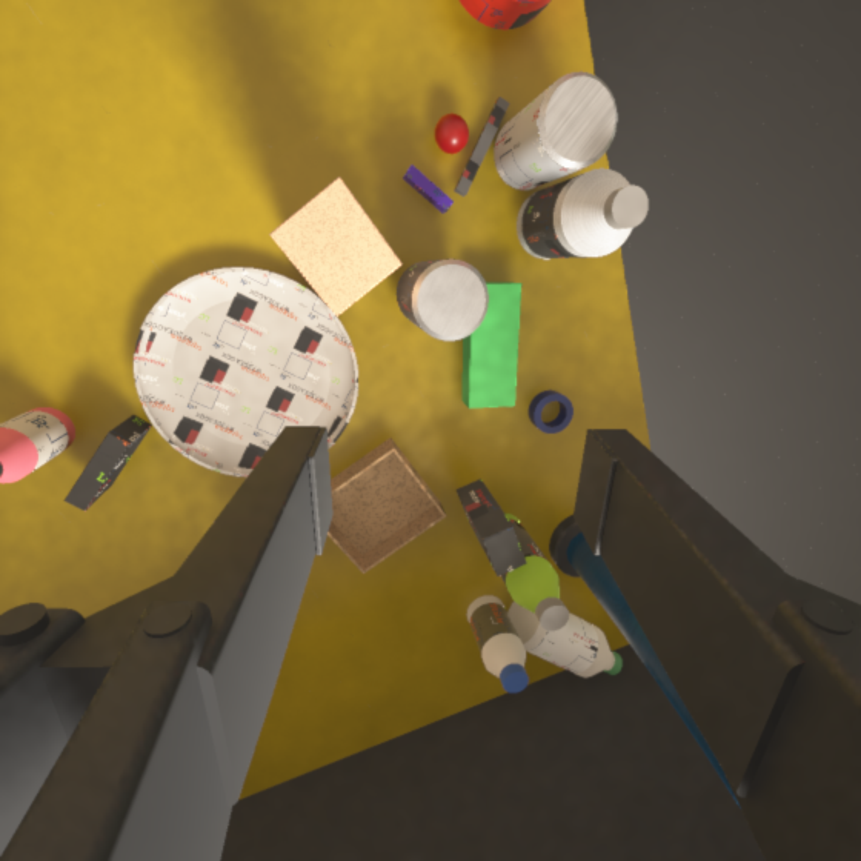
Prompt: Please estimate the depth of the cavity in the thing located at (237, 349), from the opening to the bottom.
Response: Approximately 1.8 cm

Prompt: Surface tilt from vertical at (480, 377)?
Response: Approximately 90°

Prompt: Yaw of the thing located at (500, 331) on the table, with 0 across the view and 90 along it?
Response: Approximately 90°

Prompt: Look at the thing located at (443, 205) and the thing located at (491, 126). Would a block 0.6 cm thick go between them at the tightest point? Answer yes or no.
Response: Yes

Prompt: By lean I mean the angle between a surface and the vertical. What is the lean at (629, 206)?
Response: Approximately 90°

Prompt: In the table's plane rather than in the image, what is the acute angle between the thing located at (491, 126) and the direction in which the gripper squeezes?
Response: Approximately 64°

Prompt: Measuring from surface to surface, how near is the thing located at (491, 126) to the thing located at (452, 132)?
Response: Approximately 1.1 cm

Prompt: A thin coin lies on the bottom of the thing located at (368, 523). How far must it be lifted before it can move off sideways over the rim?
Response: Approximately 3.3 cm

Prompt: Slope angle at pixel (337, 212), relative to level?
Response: Approximately 0°

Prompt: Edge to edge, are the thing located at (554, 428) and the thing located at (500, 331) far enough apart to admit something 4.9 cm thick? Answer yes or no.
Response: No

